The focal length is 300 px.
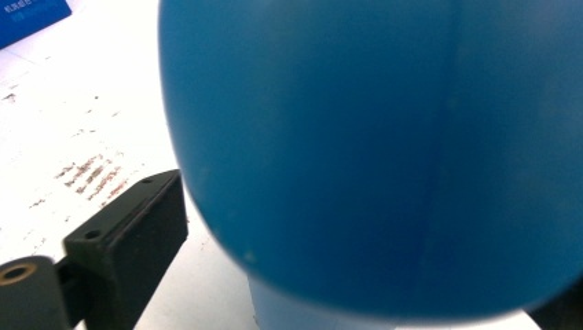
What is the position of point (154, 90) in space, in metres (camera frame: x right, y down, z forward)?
(-0.120, -0.066, 0.262)

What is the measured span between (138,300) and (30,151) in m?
0.221

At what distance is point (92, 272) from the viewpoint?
0.062 m

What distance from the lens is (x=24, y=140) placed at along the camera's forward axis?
0.226 metres

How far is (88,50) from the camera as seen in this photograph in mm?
302

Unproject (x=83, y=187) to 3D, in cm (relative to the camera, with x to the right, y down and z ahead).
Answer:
(-14.0, 1.6, 20.0)

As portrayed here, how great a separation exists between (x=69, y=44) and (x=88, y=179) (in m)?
0.194

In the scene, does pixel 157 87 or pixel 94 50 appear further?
pixel 94 50

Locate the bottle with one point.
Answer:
[378, 150]

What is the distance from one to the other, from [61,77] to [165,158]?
156mm

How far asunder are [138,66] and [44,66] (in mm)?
91

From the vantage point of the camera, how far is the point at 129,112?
0.805ft

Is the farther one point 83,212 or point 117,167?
point 117,167

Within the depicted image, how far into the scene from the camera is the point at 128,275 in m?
0.066

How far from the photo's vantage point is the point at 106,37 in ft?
1.040

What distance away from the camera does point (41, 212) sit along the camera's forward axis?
0.189 metres

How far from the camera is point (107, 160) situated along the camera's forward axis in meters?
0.215
